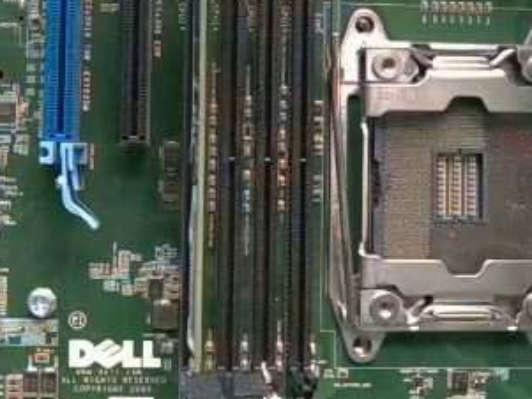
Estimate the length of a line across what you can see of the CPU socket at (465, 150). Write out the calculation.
Physical size ≈ 8.4 cm
Opposite edges: (464, 330), (467, 46)
Size in pixels = √((467 - 464)² + (330 - 46)²) = 284 px
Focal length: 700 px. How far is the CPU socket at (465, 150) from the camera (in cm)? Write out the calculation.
Depth = focal length · physical size / size in pixels = 700 · 8.4 / 284 = 20.7 cm
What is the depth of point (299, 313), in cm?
20.5
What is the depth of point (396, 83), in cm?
20.6
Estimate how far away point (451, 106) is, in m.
0.207
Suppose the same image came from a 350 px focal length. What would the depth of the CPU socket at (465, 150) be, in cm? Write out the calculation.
Depth = focal length · physical size / size in pixels = 350 · 8.4 / 284 = 10.4 cm
